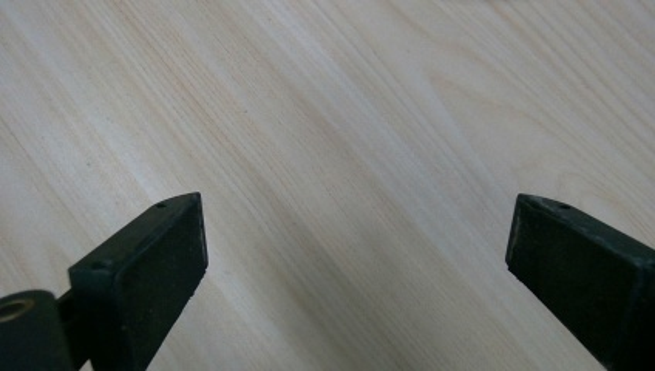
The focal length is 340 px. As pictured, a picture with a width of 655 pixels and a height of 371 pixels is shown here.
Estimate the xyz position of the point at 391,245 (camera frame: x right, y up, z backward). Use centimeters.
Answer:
(2.8, -2.6, -14.4)

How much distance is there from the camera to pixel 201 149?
5.76 inches

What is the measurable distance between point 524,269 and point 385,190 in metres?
0.068

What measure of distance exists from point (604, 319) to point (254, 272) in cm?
11.3

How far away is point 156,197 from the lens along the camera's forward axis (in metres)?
0.142

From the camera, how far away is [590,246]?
67 mm

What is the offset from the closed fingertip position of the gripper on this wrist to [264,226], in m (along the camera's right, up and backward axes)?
(-0.035, -0.011, -0.030)

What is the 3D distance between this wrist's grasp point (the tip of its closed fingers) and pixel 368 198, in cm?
3.6

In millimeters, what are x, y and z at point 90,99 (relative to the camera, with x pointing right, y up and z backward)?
(-105, 38, -147)

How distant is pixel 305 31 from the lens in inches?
6.23

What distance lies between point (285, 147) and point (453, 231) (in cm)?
8.2

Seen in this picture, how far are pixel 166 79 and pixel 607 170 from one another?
0.680 feet

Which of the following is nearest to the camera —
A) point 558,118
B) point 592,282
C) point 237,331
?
point 592,282

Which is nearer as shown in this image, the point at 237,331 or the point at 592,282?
the point at 592,282

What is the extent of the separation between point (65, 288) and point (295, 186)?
10.1 centimetres

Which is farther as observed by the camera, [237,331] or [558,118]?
[558,118]

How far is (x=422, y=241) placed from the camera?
0.145 meters

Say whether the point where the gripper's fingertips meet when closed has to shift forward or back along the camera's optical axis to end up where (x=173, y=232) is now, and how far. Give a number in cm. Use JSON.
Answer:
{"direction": "back", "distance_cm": 3.7}

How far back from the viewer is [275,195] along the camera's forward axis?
0.145 m

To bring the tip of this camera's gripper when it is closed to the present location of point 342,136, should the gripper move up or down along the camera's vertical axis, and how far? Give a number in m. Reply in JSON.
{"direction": "up", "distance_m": 0.028}

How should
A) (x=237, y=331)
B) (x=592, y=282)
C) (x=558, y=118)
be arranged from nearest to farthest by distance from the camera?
(x=592, y=282) < (x=237, y=331) < (x=558, y=118)

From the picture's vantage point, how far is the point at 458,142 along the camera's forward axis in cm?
15.3

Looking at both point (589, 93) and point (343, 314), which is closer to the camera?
point (343, 314)

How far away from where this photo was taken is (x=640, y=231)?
0.495 feet

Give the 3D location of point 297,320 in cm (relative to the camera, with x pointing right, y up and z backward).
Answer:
(-1.2, -5.5, -13.7)

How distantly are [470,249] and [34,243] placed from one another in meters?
0.182

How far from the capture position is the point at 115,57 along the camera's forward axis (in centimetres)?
15.1
